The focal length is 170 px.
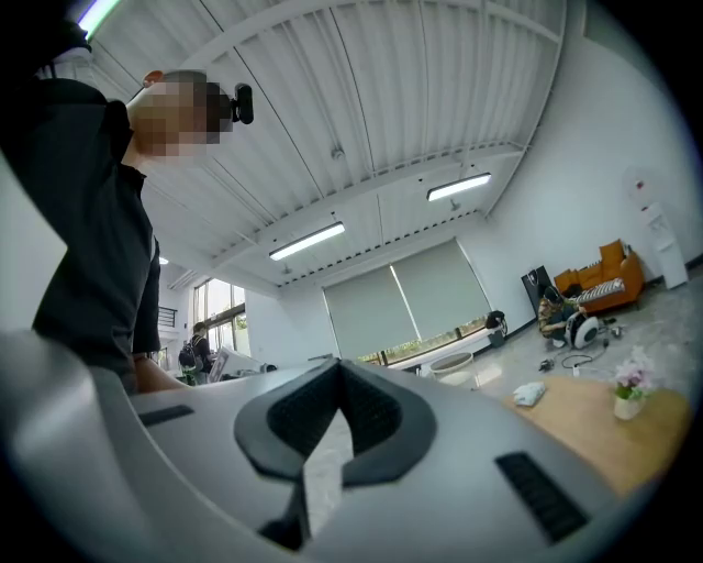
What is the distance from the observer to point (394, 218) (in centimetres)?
301.8

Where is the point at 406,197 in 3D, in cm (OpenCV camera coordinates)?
(101.3, -139.2, 255.1)

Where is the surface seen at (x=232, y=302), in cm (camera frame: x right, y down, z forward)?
(-391.2, 81.0, 492.4)

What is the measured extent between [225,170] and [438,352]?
4.518m

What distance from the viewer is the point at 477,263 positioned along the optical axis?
337.3 cm

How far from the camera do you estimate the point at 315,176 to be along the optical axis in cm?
181.2

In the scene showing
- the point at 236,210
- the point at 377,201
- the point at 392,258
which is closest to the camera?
the point at 236,210

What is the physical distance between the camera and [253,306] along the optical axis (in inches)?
174.12

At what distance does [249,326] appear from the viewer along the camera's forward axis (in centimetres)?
426.4

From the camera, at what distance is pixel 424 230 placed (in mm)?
3714

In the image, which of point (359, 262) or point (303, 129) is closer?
point (303, 129)

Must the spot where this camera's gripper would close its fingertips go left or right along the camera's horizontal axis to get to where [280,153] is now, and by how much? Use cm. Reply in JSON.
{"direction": "left", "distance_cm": 69.0}

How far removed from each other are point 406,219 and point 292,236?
7.345 feet

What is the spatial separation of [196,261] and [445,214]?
16.079 ft

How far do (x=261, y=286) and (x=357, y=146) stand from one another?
3300 mm

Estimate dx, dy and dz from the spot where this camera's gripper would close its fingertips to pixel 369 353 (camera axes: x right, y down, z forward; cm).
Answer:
(51.5, 165.1, 346.4)

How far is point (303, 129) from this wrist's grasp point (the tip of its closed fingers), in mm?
1960

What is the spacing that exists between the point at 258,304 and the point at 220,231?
288.5 centimetres

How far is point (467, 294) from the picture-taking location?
3.330 meters

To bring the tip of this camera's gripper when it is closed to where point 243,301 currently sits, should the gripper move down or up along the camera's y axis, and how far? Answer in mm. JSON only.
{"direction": "down", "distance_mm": 683}

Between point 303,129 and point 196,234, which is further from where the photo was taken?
point 196,234

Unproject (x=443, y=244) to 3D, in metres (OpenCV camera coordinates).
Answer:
(2.415, -0.870, 3.775)

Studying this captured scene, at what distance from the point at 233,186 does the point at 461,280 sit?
4.579 m

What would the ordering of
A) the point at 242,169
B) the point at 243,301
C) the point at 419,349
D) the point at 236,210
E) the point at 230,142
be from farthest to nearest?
the point at 243,301 → the point at 419,349 → the point at 236,210 → the point at 242,169 → the point at 230,142

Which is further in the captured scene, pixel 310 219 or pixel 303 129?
pixel 310 219

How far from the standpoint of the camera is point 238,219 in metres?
1.954

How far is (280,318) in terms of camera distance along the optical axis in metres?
4.142
